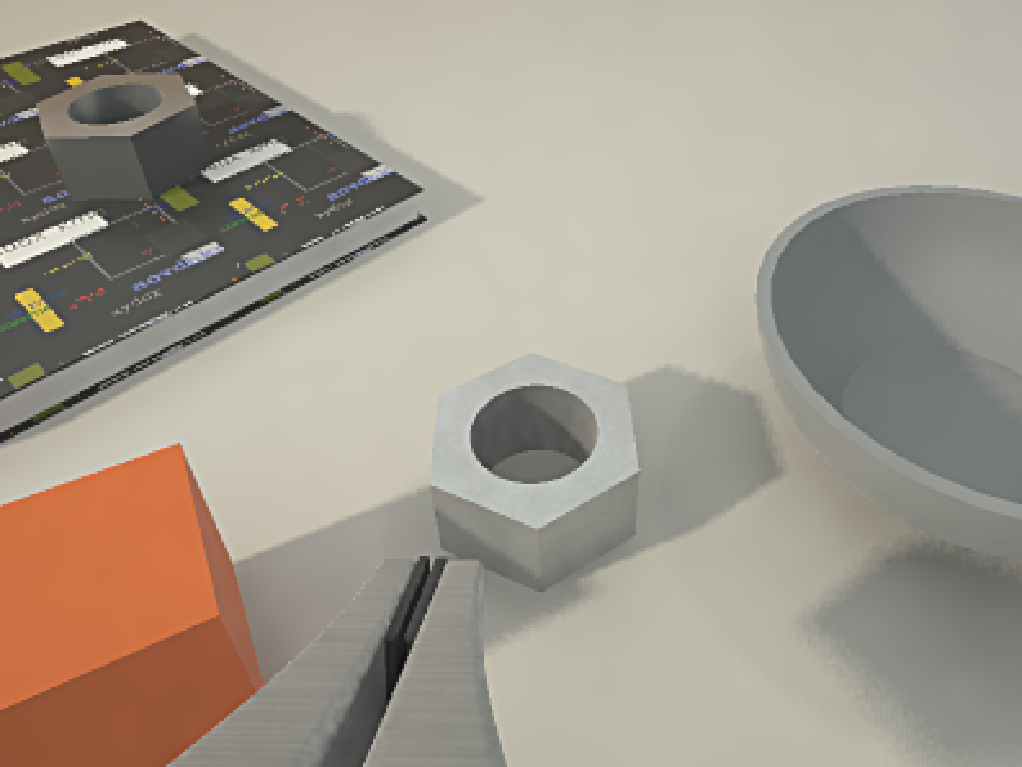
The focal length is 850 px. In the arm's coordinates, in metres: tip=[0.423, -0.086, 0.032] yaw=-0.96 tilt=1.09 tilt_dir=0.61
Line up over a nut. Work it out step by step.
Nut: pixel (547, 516)
Where the gripper would land, going straight down: (465, 762)
Error right in the picture: about 0.012 m
Error up in the picture: about 0.032 m
Picture right, in the arm's axes = (cos(yaw), sin(yaw)) = (cos(-0.96), sin(-0.96)) = (0.574, -0.819)
Picture up, in the arm's axes = (-sin(yaw), cos(yaw)) = (0.819, 0.574)
Move = error right * picture right + error up * picture up = 0.012 * (0.574, -0.819) + 0.032 * (0.819, 0.574) = (0.033, 0.009) m
Target = tip + move = (0.423, -0.086) + (0.033, 0.009) = (0.456, -0.077) m
Distance to move = sqrt(0.033^2 + 0.009^2) = 0.034 m
Already lined up (within 0.02 m)? 0.034 >= 0.02, so no
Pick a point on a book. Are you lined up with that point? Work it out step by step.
Book: pixel (52, 266)
Where the gripper would land, going straight down: (465, 762)
Error right in the picture: about -0.121 m
Error up in the picture: about 0.110 m
Picture right, in the arm's axes = (cos(yaw), sin(yaw)) = (cos(-0.96), sin(-0.96)) = (0.574, -0.819)
Picture up, in the arm's axes = (-sin(yaw), cos(yaw)) = (0.819, 0.574)
Move = error right * picture right + error up * picture up = -0.121 * (0.574, -0.819) + 0.110 * (0.819, 0.574) = (0.021, 0.162) m
Target = tip + move = (0.423, -0.086) + (0.021, 0.162) = (0.444, 0.076) m
Distance to move = sqrt(0.021^2 + 0.162^2) = 0.163 m
Lined up (within 0.02 m)? 0.163 >= 0.02, so no
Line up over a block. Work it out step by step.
Block: pixel (81, 642)
Where the gripper would land, going straight down: (465, 762)
Error right in the picture: about -0.049 m
Error up in the picture: about 0.000 m
Picture right, in the arm's axes = (cos(yaw), sin(yaw)) = (cos(-0.96), sin(-0.96)) = (0.574, -0.819)
Picture up, in the arm's axes = (-sin(yaw), cos(yaw)) = (0.819, 0.574)
Move = error right * picture right + error up * picture up = -0.049 * (0.574, -0.819) + 0.000 * (0.819, 0.574) = (-0.028, 0.040) m
Target = tip + move = (0.423, -0.086) + (-0.028, 0.040) = (0.395, -0.046) m
Distance to move = sqrt((-0.028)^2 + 0.040^2) = 0.049 m
Already lined up (within 0.02 m)? 0.049 >= 0.02, so no
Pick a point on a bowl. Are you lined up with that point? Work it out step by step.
Bowl: pixel (1018, 374)
Where the gripper would land, going straight down: (465, 762)
Error right in the picture: about 0.120 m
Error up in the picture: about 0.087 m
Picture right, in the arm's axes = (cos(yaw), sin(yaw)) = (cos(-0.96), sin(-0.96)) = (0.574, -0.819)
Picture up, in the arm's axes = (-sin(yaw), cos(yaw)) = (0.819, 0.574)
Move = error right * picture right + error up * picture up = 0.120 * (0.574, -0.819) + 0.087 * (0.819, 0.574) = (0.140, -0.048) m
Target = tip + move = (0.423, -0.086) + (0.140, -0.048) = (0.563, -0.134) m
Distance to move = sqrt(0.140^2 + (-0.048)^2) = 0.148 m
Lined up (within 0.02 m)? 0.148 >= 0.02, so no
